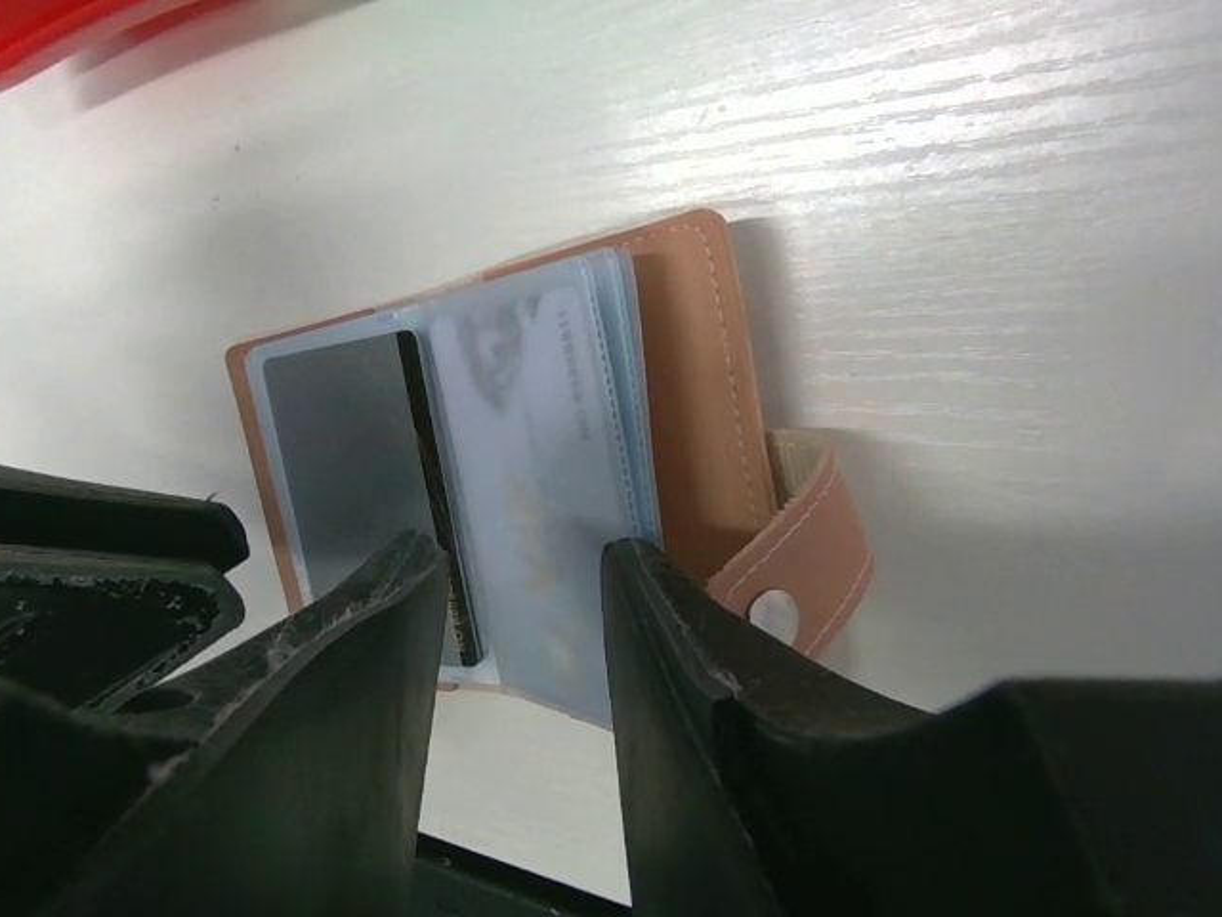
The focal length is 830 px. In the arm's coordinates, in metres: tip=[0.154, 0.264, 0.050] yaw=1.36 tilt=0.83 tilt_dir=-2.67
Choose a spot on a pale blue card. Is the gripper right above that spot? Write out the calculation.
Pale blue card: at (541, 440)
Where the gripper would land: (589, 519)
Error right in the image ~ -0.013 m
Error up in the image ~ 0.015 m
Image right, in the arm's axes = (cos(yaw), sin(yaw)) = (cos(1.36), sin(1.36)) = (0.209, 0.978)
Image up, in the arm's axes = (-sin(yaw), cos(yaw)) = (-0.978, 0.209)
Move = error right * image right + error up * image up = -0.013 * (0.209, 0.978) + 0.015 * (-0.978, 0.209) = (-0.017, -0.010) m
New position = tip + move = (0.154, 0.264) + (-0.017, -0.010) = (0.137, 0.254) m
Distance to move = sqrt((-0.017)**2 + (-0.010)**2) = 0.01972 m
Lined up (within 0.02 m)? 0.01972 < 0.02, so yes
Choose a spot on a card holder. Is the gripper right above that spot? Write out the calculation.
Card holder: at (686, 365)
Where the gripper would land: (589, 519)
Error right in the image ~ 0.016 m
Error up in the image ~ 0.032 m
Image right, in the arm's axes = (cos(yaw), sin(yaw)) = (cos(1.36), sin(1.36)) = (0.209, 0.978)
Image up, in the arm's axes = (-sin(yaw), cos(yaw)) = (-0.978, 0.209)
Move = error right * image right + error up * image up = 0.016 * (0.209, 0.978) + 0.032 * (-0.978, 0.209) = (-0.028, 0.022) m
New position = tip + move = (0.154, 0.264) + (-0.028, 0.022) = (0.126, 0.286) m
Distance to move = sqrt((-0.028)**2 + 0.022**2) = 0.036 m
Lined up (within 0.02 m)? 0.036 >= 0.02, so no
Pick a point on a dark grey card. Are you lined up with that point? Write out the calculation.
Dark grey card: at (335, 459)
Where the gripper would land: (589, 519)
Error right in the image ~ -0.083 m
Error up in the image ~ -0.002 m
Image right, in the arm's axes = (cos(yaw), sin(yaw)) = (cos(1.36), sin(1.36)) = (0.209, 0.978)
Image up, in the arm's axes = (-sin(yaw), cos(yaw)) = (-0.978, 0.209)
Move = error right * image right + error up * image up = -0.083 * (0.209, 0.978) + (-0.002) * (-0.978, 0.209) = (-0.015, -0.082) m
New position = tip + move = (0.154, 0.264) + (-0.015, -0.082) = (0.139, 0.182) m
Distance to move = sqrt((-0.015)**2 + (-0.082)**2) = 0.083 m
Lined up (within 0.02 m)? 0.083 >= 0.02, so no
